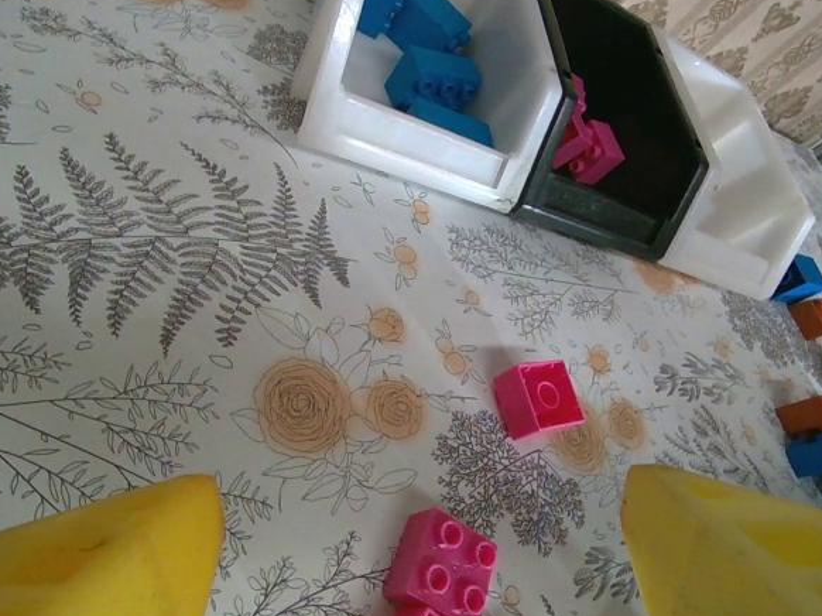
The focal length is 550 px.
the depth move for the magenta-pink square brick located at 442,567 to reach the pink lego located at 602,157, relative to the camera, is farther
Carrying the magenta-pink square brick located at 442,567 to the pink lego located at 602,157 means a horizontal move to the right in the frame.
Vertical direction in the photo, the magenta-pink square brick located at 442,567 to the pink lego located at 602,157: up.
